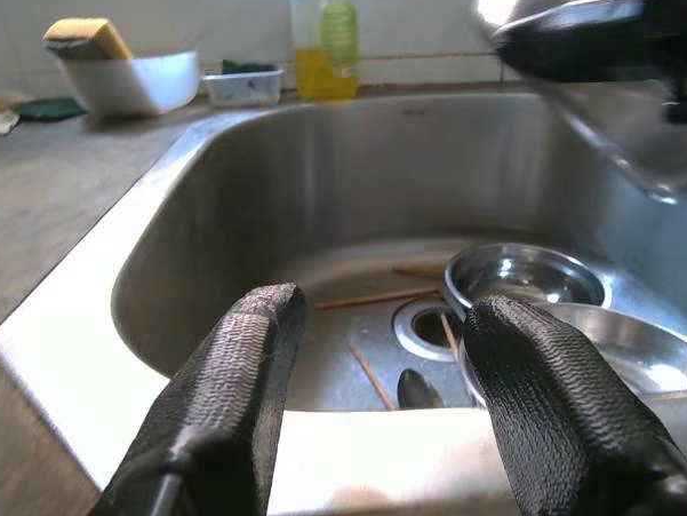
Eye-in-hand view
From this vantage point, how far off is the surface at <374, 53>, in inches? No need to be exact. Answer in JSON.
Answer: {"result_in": 22}
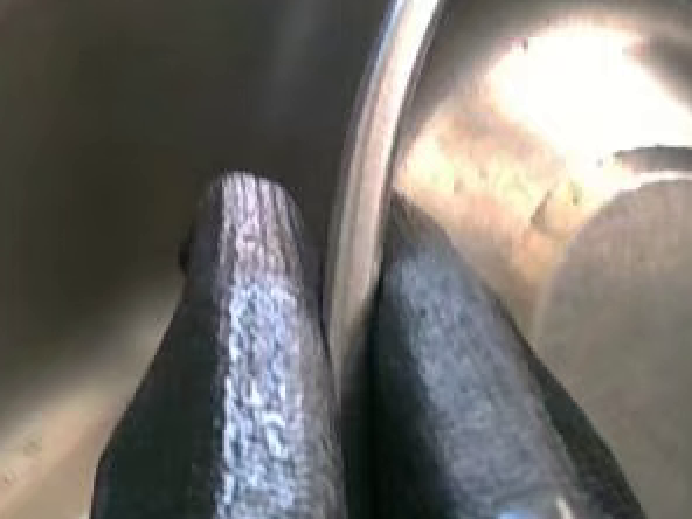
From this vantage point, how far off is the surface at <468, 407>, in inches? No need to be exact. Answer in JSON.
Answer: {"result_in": 3}
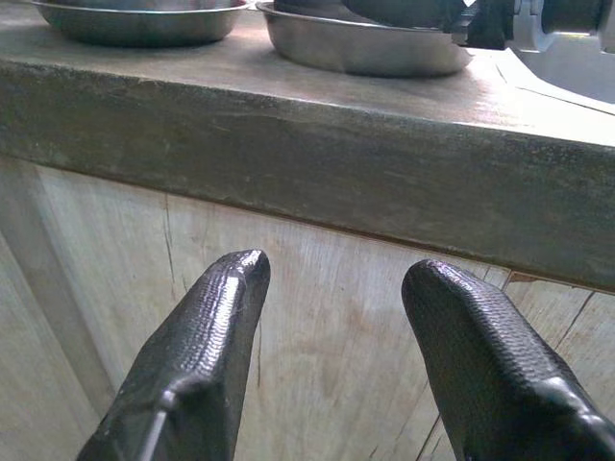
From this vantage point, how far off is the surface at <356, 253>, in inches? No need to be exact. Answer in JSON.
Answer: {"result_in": 11}
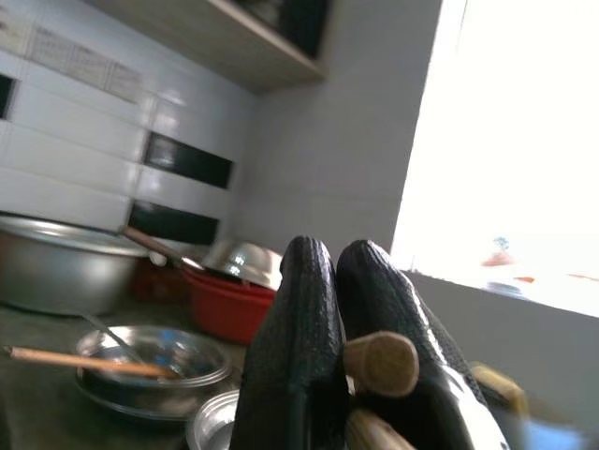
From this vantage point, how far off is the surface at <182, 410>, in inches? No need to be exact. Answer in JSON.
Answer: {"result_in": 14}
